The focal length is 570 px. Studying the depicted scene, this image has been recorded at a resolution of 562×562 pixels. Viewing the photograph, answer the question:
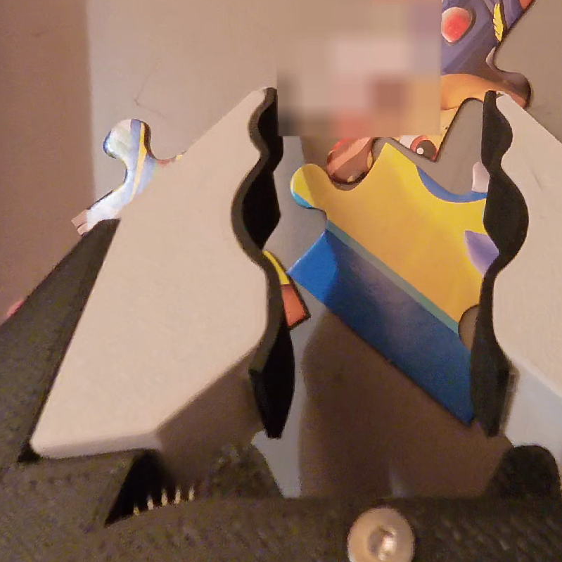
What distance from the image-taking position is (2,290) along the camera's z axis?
0.581ft

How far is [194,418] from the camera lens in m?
0.072

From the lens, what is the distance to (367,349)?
149 millimetres

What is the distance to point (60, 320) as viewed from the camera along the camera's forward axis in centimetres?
8.6

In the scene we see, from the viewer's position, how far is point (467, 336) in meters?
0.142

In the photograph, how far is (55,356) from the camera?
0.081 m

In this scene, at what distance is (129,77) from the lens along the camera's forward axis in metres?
0.170

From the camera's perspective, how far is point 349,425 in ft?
0.490
